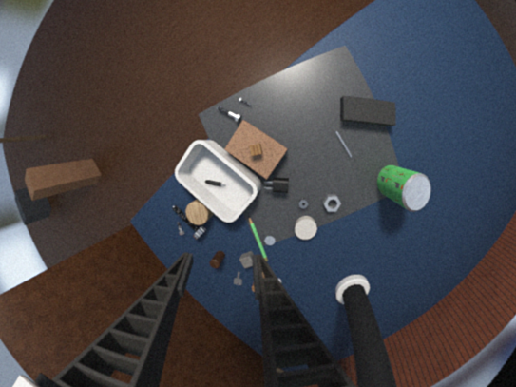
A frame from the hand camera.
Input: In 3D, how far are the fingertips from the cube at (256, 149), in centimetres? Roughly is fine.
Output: 27 centimetres
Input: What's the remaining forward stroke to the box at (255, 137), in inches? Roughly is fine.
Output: 12 inches
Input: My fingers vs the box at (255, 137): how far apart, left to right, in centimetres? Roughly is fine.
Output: Right: 4 centimetres
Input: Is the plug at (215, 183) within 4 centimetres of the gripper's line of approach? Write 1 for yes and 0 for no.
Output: 0
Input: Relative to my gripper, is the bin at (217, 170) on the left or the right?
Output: Left
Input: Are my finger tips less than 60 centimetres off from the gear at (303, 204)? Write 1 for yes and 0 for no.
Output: 1
